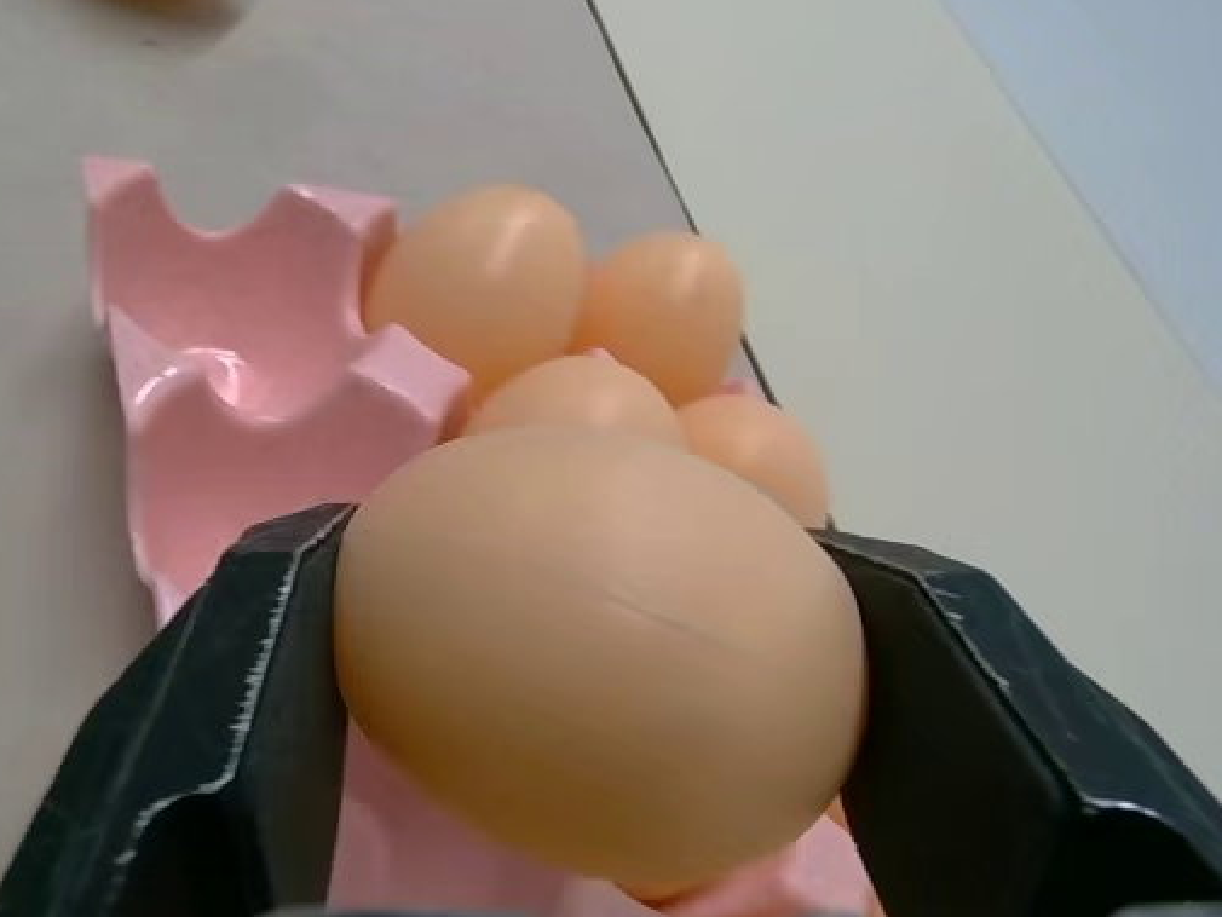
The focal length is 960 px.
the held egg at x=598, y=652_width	47 mm
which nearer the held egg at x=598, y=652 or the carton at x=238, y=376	the held egg
